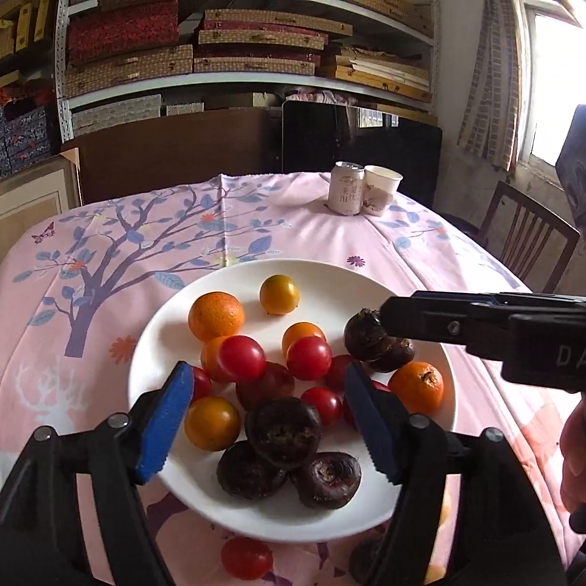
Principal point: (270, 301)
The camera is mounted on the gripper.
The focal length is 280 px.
[request] From the gripper camera's point of view, where exactly is the dark chestnut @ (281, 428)? Please answer with x, y, z in inches using the axes x right, y up, z forward.
[reply] (0.3, -2.8, 5.5)
